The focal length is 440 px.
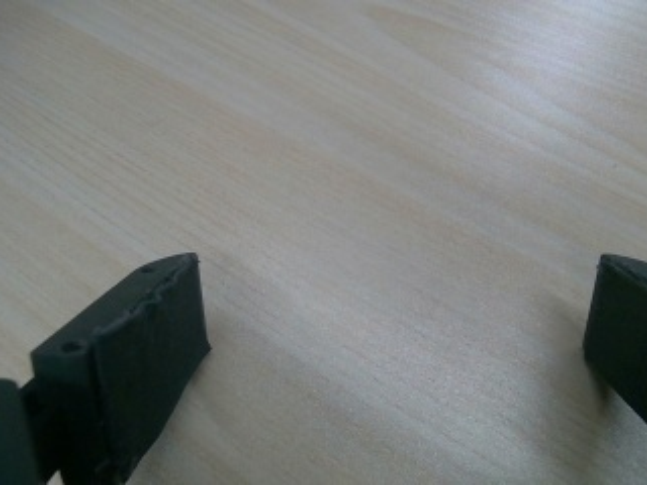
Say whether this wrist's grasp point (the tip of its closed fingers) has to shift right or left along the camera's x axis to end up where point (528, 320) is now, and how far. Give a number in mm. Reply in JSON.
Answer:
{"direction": "right", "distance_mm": 34}

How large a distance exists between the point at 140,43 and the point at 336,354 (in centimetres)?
12.8

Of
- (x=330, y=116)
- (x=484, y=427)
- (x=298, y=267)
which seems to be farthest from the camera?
(x=330, y=116)

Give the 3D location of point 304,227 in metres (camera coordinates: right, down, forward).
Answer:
(-0.005, -0.004, 0.120)

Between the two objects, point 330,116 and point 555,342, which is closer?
point 555,342

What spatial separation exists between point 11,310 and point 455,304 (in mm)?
111

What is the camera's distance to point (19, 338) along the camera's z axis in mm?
111

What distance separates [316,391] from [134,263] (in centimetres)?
5.8

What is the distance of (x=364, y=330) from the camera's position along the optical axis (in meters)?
0.106

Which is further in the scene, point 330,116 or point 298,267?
point 330,116

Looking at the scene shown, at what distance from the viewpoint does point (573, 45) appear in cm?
14.5

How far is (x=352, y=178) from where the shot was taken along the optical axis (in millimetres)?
126

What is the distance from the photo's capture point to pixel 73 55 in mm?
155

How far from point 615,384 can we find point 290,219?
0.084m

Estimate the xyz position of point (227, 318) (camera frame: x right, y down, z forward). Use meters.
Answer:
(-0.023, 0.019, 0.109)

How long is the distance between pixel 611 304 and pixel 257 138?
10.2 cm

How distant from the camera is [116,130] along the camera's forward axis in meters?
0.139

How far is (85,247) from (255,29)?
9.3 centimetres

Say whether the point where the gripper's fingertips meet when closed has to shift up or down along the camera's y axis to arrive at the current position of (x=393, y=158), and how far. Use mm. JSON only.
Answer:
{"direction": "up", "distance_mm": 31}

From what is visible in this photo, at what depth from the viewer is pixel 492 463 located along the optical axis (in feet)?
0.298

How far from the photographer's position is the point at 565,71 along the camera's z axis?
0.460 feet

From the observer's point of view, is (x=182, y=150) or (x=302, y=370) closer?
(x=302, y=370)

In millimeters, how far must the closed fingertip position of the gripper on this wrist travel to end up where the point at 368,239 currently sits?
10

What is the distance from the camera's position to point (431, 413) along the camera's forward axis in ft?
0.316

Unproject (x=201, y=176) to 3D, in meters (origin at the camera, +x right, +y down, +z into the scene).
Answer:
(-0.035, -0.019, 0.129)

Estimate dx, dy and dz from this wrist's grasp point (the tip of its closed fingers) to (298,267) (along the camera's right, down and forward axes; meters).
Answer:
(-0.023, 0.000, 0.003)

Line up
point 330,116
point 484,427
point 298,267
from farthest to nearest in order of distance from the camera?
point 330,116
point 298,267
point 484,427
